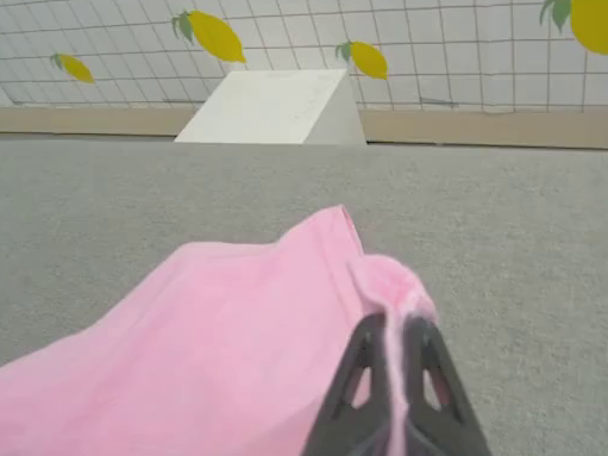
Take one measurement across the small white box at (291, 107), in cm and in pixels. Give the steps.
Real size ~ 25.1 cm
Edges: (201, 107), (355, 107)
Size in the image = 355 - 201 = 154 px
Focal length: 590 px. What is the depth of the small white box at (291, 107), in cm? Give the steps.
Depth = focal length * real size / size in the image = 590 * 25.1 / 154 = 96.2 cm
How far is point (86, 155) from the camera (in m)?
0.497
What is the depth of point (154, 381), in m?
0.281
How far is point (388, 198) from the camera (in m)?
0.372
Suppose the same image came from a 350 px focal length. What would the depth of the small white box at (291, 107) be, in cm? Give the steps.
Depth = focal length * real size / size in the image = 350 * 25.1 / 154 = 57.0 cm
